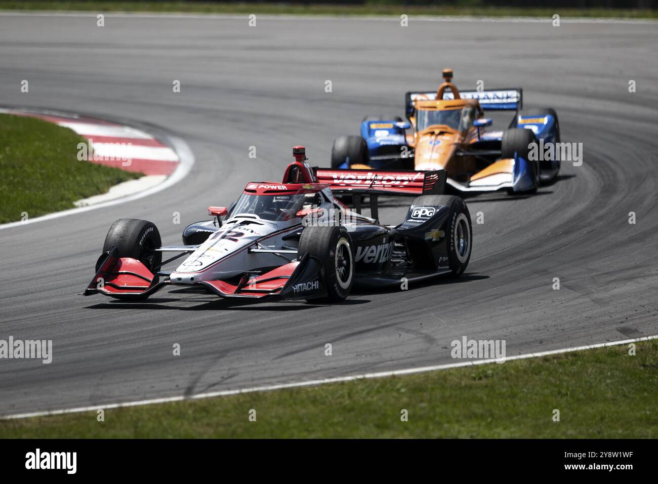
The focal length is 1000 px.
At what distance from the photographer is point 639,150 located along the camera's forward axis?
20.8m

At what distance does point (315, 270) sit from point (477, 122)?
925cm

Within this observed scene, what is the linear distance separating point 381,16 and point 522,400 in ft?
111

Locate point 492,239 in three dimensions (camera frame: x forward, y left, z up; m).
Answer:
(14.80, -2.40, 0.03)

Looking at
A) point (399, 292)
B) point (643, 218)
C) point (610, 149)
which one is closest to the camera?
point (399, 292)

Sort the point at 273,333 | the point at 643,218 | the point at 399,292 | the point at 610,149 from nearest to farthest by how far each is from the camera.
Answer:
the point at 273,333 → the point at 399,292 → the point at 643,218 → the point at 610,149

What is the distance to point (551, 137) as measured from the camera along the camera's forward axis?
1952 cm

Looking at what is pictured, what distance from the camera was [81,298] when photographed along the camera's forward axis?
11742mm

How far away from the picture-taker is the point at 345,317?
415 inches

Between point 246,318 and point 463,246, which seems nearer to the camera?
point 246,318

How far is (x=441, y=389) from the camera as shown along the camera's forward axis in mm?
8297

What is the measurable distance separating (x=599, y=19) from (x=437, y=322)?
29.4 meters

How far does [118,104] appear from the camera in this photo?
26.8 meters

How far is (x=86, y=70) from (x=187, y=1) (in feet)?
57.3

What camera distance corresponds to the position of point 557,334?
10.0m

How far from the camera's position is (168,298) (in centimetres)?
1166

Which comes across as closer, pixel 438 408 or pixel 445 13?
pixel 438 408

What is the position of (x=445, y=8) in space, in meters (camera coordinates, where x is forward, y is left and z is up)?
(41.38, -4.81, 9.62)

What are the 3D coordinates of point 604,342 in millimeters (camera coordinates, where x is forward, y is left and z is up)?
(9750, -2670, -975)

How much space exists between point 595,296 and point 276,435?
5473 mm

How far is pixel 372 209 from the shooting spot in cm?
1341
